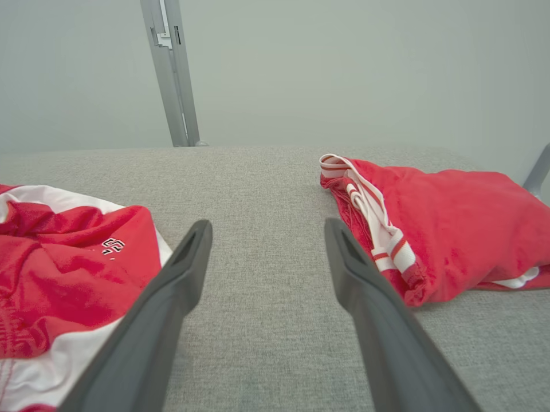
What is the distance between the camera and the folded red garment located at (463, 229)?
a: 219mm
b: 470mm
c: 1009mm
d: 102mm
a

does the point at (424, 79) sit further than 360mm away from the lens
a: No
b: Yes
b

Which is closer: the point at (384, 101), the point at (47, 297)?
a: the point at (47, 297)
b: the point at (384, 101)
a

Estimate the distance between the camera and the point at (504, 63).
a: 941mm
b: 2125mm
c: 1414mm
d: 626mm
d

